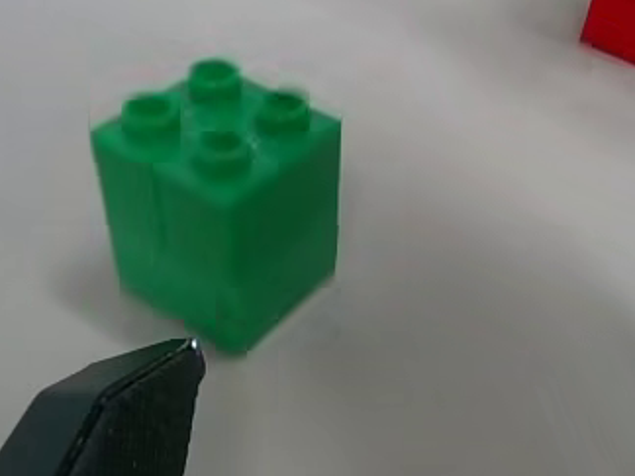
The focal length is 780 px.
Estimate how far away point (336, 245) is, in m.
0.16
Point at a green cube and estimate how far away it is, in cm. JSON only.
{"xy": [214, 202], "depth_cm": 12.1}
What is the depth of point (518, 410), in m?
0.14
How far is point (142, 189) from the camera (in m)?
0.13
